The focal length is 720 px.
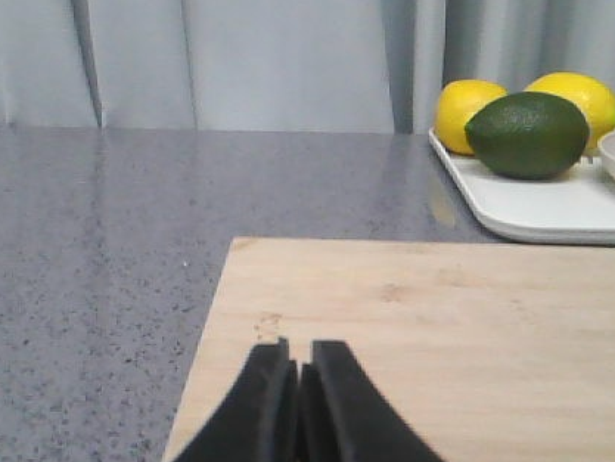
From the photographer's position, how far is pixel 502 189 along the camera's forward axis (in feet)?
1.715

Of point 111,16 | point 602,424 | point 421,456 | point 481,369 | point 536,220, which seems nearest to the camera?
point 421,456

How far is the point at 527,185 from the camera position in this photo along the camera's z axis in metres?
0.535

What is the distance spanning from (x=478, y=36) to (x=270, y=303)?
449 millimetres

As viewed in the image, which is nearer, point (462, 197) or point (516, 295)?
point (516, 295)

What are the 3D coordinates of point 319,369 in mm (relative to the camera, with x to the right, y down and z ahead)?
(2, 21, 112)

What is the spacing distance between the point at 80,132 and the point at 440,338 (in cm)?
47.5

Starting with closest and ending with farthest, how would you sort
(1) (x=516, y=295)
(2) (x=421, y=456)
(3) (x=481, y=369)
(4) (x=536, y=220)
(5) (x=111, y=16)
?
(2) (x=421, y=456) < (3) (x=481, y=369) < (1) (x=516, y=295) < (4) (x=536, y=220) < (5) (x=111, y=16)

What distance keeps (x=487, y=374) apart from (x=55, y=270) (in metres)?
0.231

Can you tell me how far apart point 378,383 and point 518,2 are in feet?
1.679

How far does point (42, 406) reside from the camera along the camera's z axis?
26.9cm

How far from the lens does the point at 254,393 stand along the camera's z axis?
103 millimetres

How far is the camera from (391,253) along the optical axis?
37.5 cm

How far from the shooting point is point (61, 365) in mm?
296

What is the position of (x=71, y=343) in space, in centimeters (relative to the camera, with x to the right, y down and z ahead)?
(-10.2, 4.8, 31.3)

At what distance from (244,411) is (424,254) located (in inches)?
11.27

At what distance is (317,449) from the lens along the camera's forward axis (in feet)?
0.336

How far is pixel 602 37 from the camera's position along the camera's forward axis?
67.6 centimetres

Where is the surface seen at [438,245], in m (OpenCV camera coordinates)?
(0.070, 0.008, 0.387)

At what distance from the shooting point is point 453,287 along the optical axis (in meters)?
0.340

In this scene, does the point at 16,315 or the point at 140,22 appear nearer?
the point at 16,315

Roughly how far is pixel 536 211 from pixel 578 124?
0.090 m

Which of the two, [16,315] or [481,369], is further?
[16,315]
